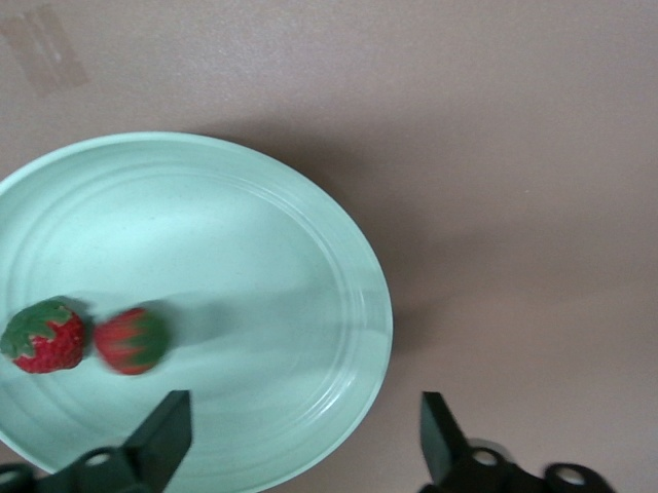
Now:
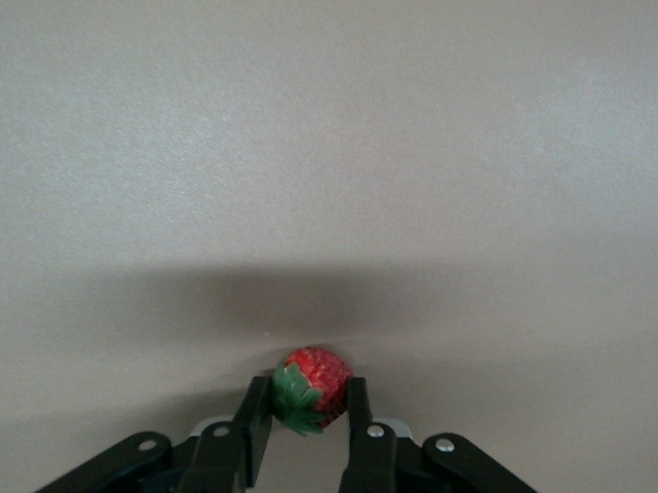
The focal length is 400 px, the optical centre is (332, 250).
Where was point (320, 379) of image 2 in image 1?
moved
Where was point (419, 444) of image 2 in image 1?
on the gripper
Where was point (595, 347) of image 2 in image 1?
out of view
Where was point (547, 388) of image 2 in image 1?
out of view
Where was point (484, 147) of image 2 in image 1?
out of view
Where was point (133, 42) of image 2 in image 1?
out of view
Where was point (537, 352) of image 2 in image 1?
out of view
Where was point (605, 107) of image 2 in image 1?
out of view
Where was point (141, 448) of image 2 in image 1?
on the gripper
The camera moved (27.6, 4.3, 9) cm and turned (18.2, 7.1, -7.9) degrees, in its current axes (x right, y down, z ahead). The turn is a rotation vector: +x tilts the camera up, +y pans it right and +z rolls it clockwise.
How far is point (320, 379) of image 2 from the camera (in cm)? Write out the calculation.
Match in image 1: it moved, so can't triangulate
Depth by eye ≈ 14.8 cm
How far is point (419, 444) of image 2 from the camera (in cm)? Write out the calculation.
Match in image 1: it moves with the camera, so can't triangulate
Depth by eye ≈ 18.2 cm
